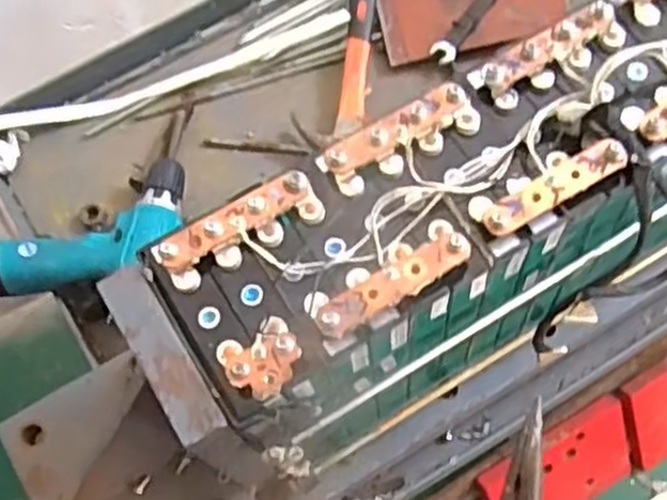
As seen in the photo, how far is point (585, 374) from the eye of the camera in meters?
0.758

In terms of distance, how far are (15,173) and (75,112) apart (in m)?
0.097

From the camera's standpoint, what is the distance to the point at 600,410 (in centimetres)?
125.4

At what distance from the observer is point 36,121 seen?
0.932 metres

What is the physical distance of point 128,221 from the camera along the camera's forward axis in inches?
31.31

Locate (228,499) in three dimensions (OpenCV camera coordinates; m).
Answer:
(-0.085, 0.206, 0.620)

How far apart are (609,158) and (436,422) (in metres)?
0.281

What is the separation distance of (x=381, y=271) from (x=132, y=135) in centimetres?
53.9

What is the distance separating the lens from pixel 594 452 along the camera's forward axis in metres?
1.279

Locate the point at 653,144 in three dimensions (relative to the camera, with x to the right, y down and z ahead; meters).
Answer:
(0.213, -0.068, 0.516)

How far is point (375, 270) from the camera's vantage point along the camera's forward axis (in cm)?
49.3

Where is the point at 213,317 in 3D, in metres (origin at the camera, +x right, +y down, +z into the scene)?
(-0.075, 0.045, 0.496)

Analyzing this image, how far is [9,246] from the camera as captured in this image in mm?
766

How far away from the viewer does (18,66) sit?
143.9 centimetres

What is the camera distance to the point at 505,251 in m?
0.497

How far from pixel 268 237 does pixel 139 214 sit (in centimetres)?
32.1

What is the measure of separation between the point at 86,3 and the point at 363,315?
113.8cm
